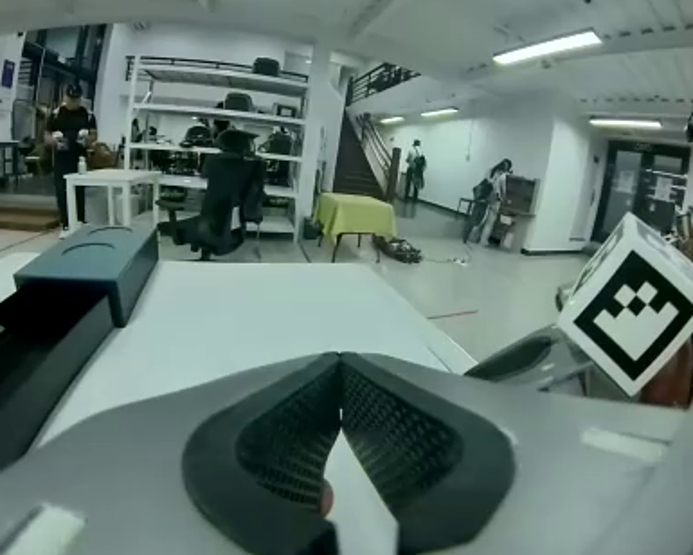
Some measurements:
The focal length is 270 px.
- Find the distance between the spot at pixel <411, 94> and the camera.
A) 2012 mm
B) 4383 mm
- B
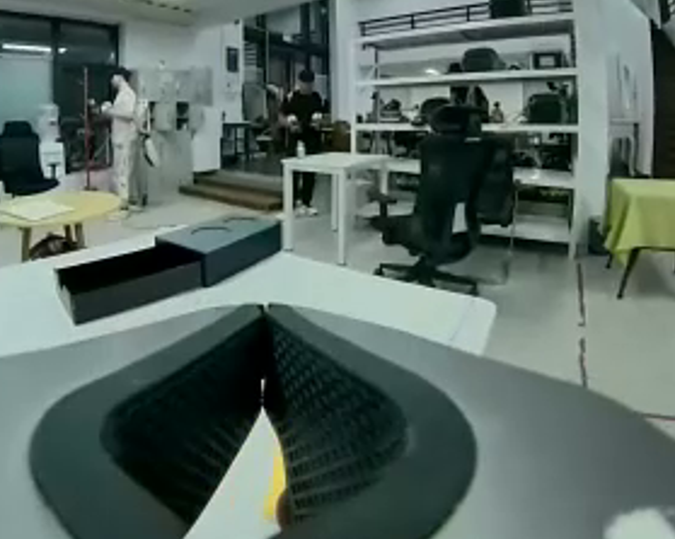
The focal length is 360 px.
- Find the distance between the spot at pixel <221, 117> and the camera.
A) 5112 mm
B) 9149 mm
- A
